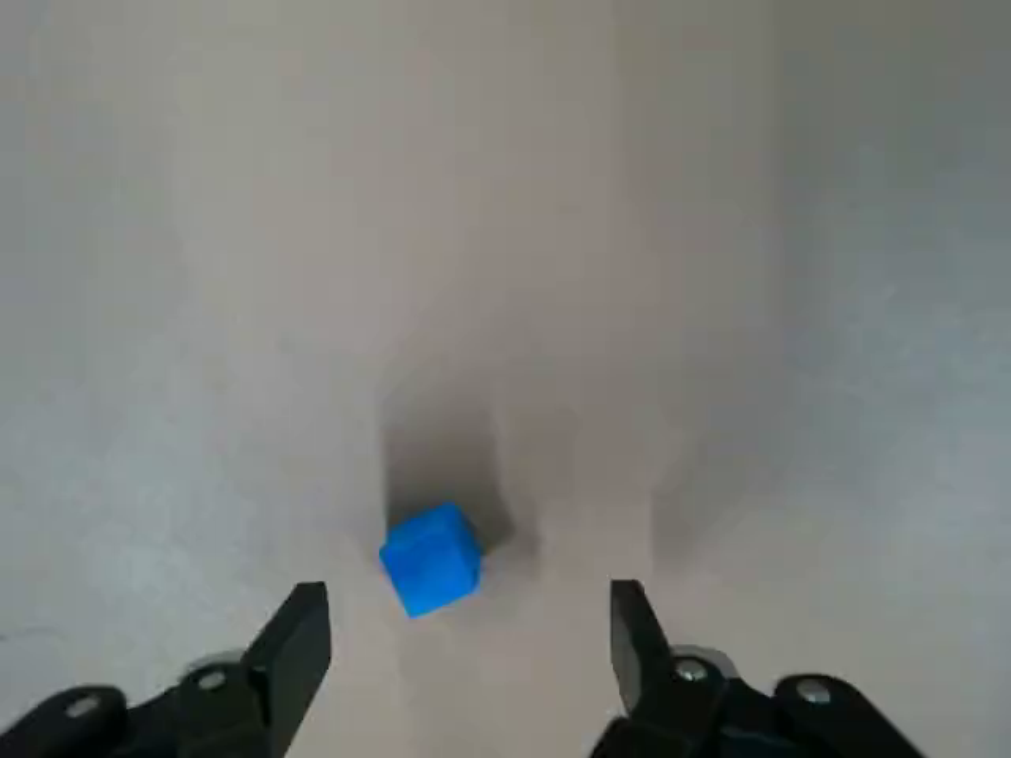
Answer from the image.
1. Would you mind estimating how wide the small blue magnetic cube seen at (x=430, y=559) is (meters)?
0.025 m.
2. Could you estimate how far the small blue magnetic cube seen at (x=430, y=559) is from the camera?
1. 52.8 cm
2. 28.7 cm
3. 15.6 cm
3
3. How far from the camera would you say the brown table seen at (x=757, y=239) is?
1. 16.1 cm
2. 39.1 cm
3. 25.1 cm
1
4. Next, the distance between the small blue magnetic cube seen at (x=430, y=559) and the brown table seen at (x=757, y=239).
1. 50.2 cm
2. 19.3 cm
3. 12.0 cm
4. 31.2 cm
3
